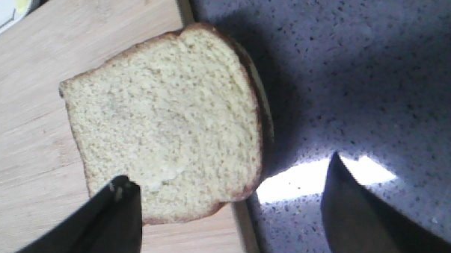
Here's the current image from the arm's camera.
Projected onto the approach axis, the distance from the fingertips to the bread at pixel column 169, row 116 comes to 10.4 cm.
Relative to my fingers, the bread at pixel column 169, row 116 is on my left.
